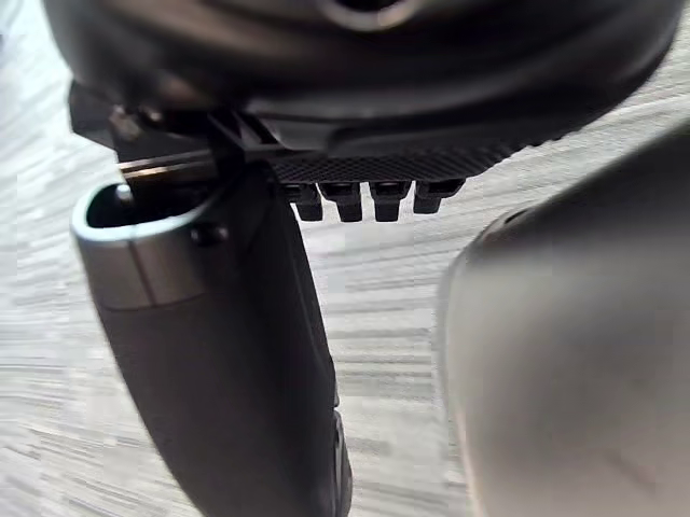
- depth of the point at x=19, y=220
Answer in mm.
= 1363
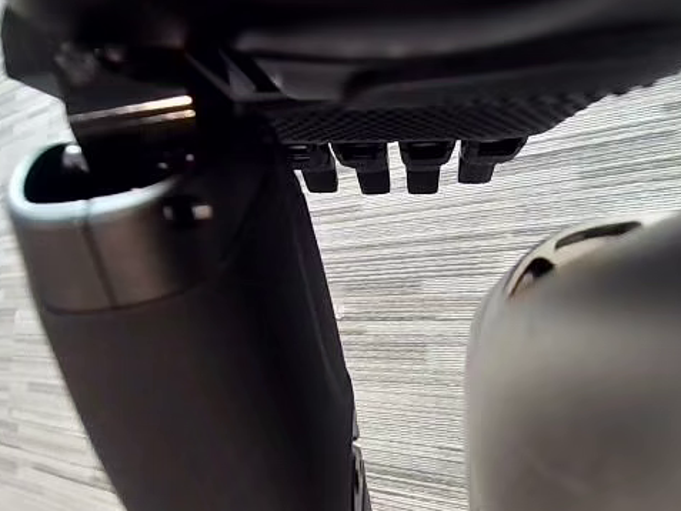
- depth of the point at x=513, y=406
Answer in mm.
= 172
